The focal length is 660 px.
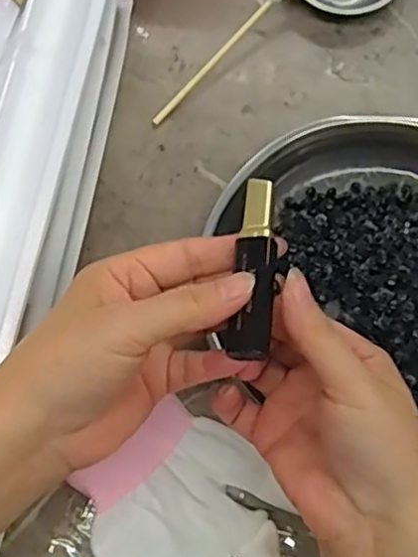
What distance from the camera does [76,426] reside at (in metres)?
0.266

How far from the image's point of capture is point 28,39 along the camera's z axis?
1.176ft

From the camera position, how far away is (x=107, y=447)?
0.288 meters

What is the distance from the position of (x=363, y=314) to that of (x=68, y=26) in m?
0.228

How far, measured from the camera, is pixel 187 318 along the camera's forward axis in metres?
0.267

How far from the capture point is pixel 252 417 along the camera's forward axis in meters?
0.326

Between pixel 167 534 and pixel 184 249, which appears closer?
pixel 184 249

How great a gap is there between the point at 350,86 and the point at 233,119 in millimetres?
82

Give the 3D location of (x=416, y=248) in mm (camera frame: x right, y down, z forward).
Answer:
(127, -18, 400)

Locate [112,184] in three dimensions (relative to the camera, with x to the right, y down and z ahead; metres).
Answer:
(-0.060, -0.059, 0.420)

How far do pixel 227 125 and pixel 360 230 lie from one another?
110mm

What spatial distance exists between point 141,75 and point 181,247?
186 mm

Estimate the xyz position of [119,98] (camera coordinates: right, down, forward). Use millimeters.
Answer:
(-58, -116, 436)

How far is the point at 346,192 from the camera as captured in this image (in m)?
0.413

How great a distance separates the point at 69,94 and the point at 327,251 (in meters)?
0.172

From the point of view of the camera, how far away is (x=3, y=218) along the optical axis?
0.332 metres

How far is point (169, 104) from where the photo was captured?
1.415ft

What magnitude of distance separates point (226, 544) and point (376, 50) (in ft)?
1.077

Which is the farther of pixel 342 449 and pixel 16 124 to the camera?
pixel 16 124

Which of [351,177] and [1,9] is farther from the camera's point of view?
[351,177]

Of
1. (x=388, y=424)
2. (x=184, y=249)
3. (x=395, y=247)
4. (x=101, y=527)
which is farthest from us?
(x=395, y=247)

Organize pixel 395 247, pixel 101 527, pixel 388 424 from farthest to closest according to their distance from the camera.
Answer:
pixel 395 247 > pixel 101 527 > pixel 388 424

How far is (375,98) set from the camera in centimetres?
43.8
